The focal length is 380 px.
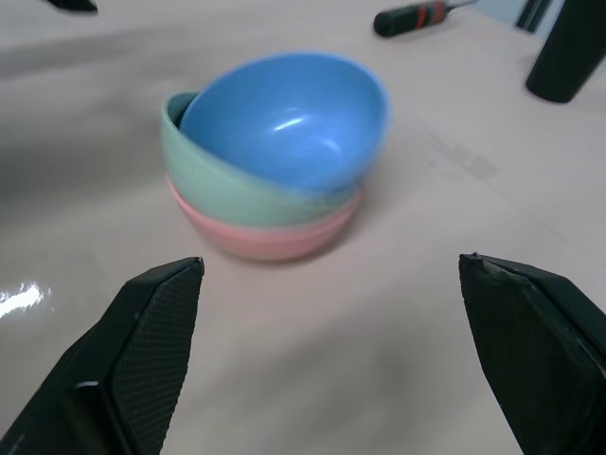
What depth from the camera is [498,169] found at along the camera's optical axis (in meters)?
0.36

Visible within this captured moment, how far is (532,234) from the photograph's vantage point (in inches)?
12.09

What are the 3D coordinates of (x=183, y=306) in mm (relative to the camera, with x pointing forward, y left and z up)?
(85, 26, -18)

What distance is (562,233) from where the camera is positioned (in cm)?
31.2

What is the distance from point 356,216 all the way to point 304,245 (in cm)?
7.6

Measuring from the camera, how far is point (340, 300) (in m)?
0.25

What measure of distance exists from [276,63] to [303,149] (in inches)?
2.65

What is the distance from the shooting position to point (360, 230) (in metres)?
0.29

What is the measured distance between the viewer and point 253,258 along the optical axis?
245 millimetres

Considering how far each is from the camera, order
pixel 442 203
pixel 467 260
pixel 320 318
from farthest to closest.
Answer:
pixel 442 203
pixel 320 318
pixel 467 260

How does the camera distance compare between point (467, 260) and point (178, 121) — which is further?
point (178, 121)

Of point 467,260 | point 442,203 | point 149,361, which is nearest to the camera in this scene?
point 149,361

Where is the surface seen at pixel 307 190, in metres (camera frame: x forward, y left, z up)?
(0.213, -0.005, 0.021)

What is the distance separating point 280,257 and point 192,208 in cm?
6.4

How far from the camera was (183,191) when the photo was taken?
227mm

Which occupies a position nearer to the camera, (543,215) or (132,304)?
(132,304)

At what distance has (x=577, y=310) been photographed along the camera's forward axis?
0.07 meters

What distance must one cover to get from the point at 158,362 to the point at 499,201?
1.098 feet

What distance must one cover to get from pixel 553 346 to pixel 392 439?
0.504 ft

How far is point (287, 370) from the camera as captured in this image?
210 mm

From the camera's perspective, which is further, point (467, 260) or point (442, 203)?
point (442, 203)

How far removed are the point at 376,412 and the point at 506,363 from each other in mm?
142

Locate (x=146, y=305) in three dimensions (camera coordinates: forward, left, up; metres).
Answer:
(0.069, 0.028, -0.015)
